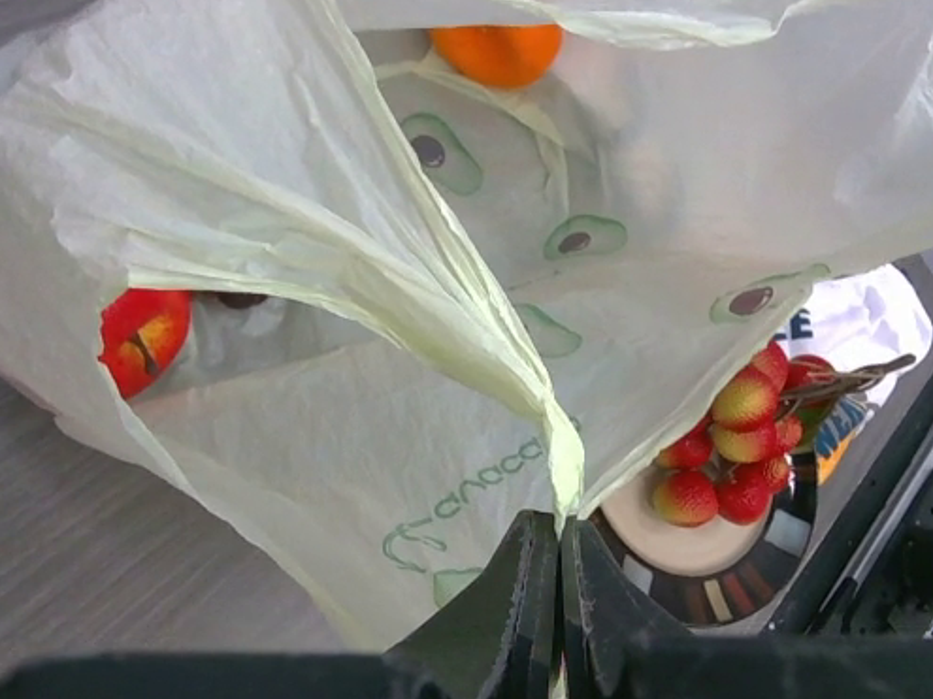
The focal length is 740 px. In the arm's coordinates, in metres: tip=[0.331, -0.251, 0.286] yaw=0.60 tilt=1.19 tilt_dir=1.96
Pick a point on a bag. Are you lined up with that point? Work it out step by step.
Bag: at (830, 166)
Where the gripper would land if lowered vertically: (307, 591)
Error right in the picture ≈ 0.193 m
Error up in the picture ≈ 0.199 m
Picture right, in the arm's axes = (cos(yaw), sin(yaw)) = (cos(0.60), sin(0.60)) = (0.825, 0.565)
Picture up, in the arm's axes = (-sin(yaw), cos(yaw)) = (-0.565, 0.825)
Move = error right × picture right + error up × picture up = 0.193 × (0.825, 0.565) + 0.199 × (-0.565, 0.825) = (0.047, 0.273) m
New position = tip + move = (0.331, -0.251) + (0.047, 0.273) = (0.378, 0.022) m
Length of the move = √(0.047² + 0.273²) = 0.277 m
Lined up (within 0.02 m)? 0.277 ≥ 0.02, so no
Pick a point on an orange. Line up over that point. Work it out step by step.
Orange: at (496, 55)
Where the gripper would land if lowered vertically: (307, 591)
Error right in the picture ≈ 0.073 m
Error up in the picture ≈ 0.319 m
Picture right, in the arm's axes = (cos(yaw), sin(yaw)) = (cos(0.60), sin(0.60)) = (0.825, 0.565)
Picture up, in the arm's axes = (-sin(yaw), cos(yaw)) = (-0.565, 0.825)
Move = error right × picture right + error up × picture up = 0.073 × (0.825, 0.565) + 0.319 × (-0.565, 0.825) = (-0.120, 0.304) m
New position = tip + move = (0.331, -0.251) + (-0.120, 0.304) = (0.211, 0.053) m
Length of the move = √((-0.120)² + 0.304²) = 0.327 m
Lined up to begin with (within 0.02 m)? 0.327 ≥ 0.02, so no
